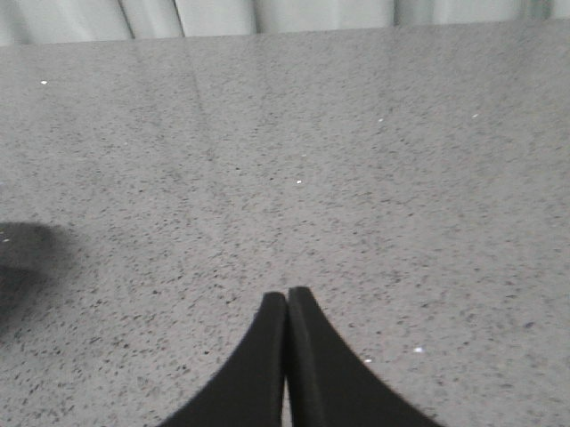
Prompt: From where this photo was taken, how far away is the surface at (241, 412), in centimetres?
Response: The camera is 6.4 centimetres from the surface at (241, 412).

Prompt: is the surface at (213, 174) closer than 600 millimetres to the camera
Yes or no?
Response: Yes

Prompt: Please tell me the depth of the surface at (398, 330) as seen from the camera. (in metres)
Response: Estimated at 0.210 metres.

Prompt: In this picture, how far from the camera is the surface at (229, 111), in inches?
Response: The depth is 15.2 inches.

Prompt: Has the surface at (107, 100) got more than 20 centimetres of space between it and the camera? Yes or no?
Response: Yes

